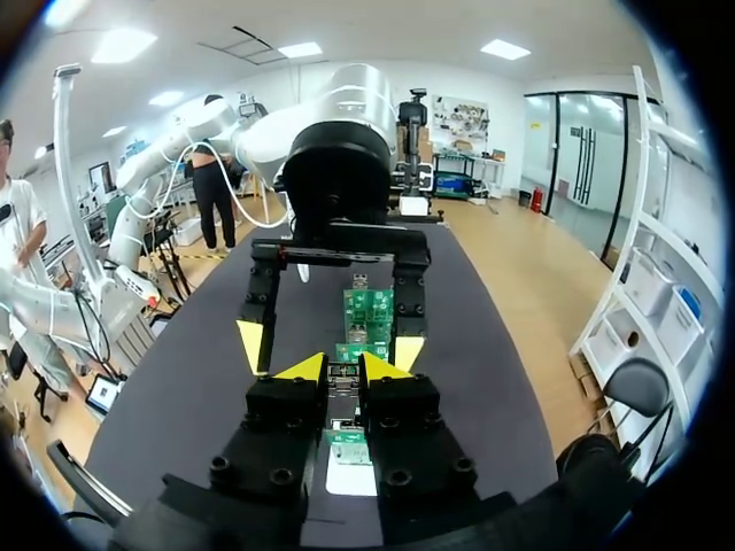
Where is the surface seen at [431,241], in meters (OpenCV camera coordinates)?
(0.231, -0.078, 0.684)

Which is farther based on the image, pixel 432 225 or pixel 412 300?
pixel 432 225

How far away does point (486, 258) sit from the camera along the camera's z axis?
2063 mm

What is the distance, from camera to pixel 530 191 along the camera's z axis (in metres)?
3.58

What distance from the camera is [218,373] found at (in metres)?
0.32

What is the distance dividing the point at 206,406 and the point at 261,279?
0.834 ft

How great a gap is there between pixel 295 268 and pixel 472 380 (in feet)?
1.51

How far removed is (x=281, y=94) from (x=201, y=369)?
14.507 ft

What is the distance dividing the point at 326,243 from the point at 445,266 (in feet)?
1.50

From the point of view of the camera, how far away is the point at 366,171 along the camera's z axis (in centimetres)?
13.1

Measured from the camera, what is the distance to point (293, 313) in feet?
1.47

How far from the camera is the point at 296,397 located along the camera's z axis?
0.07 meters

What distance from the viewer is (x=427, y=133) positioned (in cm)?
305.8

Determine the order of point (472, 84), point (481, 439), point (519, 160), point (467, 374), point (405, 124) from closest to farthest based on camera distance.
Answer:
point (481, 439) < point (467, 374) < point (405, 124) < point (472, 84) < point (519, 160)

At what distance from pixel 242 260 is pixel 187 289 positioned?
126.9 centimetres

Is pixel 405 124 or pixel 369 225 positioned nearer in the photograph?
pixel 369 225

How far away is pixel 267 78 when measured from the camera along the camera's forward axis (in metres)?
3.08

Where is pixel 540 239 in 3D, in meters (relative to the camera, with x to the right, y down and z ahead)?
(2.387, -0.366, 2.393)

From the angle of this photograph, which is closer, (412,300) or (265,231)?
(412,300)

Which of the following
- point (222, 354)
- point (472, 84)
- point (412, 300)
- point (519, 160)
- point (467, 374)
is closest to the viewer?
point (412, 300)

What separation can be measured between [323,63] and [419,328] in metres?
4.46

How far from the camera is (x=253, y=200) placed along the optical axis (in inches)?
155.82

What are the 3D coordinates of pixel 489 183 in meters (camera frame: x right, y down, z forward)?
(2.563, -1.591, 3.814)
